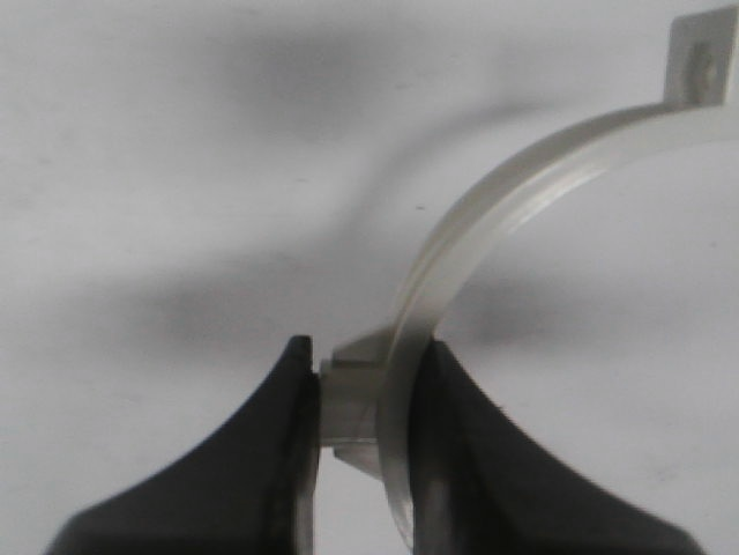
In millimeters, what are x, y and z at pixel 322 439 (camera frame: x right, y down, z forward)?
(-10, 39, 119)

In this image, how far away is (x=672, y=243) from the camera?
18.7cm

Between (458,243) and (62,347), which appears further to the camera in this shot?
(62,347)

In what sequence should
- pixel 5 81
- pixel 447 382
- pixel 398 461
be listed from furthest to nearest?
pixel 5 81 > pixel 398 461 > pixel 447 382

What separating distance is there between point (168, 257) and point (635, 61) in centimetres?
15.1

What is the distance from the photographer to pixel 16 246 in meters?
0.159

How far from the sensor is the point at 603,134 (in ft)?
0.361

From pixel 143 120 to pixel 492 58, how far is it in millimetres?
101

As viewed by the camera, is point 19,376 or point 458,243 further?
point 19,376

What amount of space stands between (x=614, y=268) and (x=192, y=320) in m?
0.135

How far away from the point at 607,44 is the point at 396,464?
0.134 meters

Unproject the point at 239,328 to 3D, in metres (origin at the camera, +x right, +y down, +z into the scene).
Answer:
(-0.040, 0.024, 0.173)

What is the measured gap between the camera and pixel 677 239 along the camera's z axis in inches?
7.36

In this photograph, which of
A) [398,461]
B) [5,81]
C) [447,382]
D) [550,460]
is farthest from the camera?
[5,81]

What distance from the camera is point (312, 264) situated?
0.565 ft

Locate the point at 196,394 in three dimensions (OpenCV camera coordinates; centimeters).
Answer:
(-5.4, 4.4, 17.6)

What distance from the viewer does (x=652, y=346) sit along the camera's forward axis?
0.636ft

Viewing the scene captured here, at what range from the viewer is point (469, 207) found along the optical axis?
4.65 inches

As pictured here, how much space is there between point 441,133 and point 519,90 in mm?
26

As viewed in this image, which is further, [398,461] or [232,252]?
[232,252]

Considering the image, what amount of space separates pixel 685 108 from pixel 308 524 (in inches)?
4.16

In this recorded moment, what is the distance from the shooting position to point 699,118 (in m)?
0.108

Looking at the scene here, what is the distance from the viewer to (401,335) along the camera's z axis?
11.7cm
